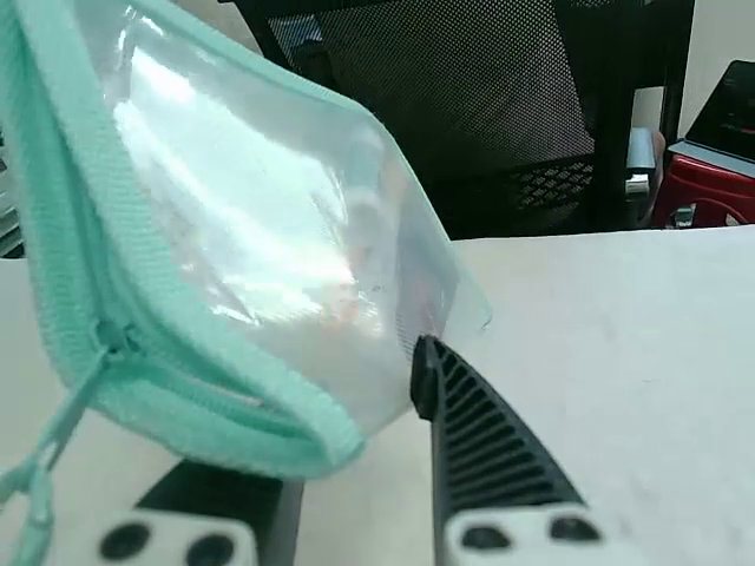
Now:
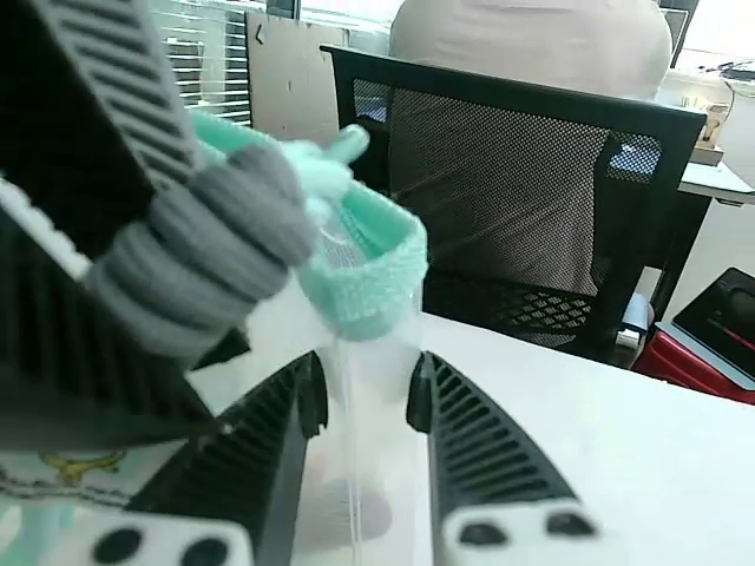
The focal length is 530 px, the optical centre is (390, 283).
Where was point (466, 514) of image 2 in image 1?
on the gripper
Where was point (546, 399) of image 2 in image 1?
[555, 291]
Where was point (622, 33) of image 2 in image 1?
out of view
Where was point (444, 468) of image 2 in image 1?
on the gripper
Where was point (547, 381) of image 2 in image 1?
[553, 272]
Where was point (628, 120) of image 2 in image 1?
out of view
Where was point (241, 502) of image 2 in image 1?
on the gripper
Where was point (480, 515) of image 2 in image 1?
on the gripper
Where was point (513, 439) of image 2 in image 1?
on the gripper
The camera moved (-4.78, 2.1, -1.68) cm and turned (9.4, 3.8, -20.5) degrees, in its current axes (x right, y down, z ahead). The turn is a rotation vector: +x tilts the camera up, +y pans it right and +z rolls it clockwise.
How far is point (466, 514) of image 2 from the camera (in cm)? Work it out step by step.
Same point in image 1: it moves with the camera, so can't triangulate
Estimated depth ≈ 7.8 cm
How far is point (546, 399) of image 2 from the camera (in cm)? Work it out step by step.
Same point in image 1: (555, 291)
Lens distortion: small
Corrected for the turn = (555, 291) rotated by (-9.4, -3.8, 20.5) degrees = (493, 428)
Parallax in x = 493 − 546 = -53 px
Pixels from centre = 493 − 390 = 103 px
Depth = (focal length × move right − pixels from centre × move ahead) / parallax = (530 × (-4.78) − 103 × (-1.68)) / (-53) = (-2533.4 − (-173.04)) / (-53) = -2360.36 / (-53) = 44.5 cm
